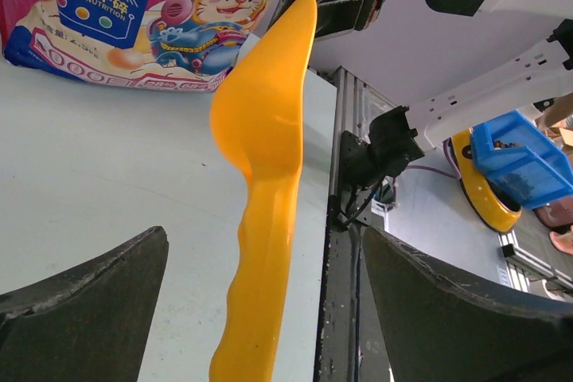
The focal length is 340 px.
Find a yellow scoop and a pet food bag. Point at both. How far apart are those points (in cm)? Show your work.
Yellow scoop: at (256, 107), depth ≈ 15.5 cm
Pet food bag: at (146, 44), depth ≈ 35.7 cm
Difference across the image ≈ 16.8 cm
Depth difference = 35.7 - 15.5 = 20.2 cm
Distance = √(difference across the image² + depth difference²) = √(16.8² + 20.2²) = 26.3 cm
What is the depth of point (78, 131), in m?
0.410
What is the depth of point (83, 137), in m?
0.411
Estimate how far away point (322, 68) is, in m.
0.826
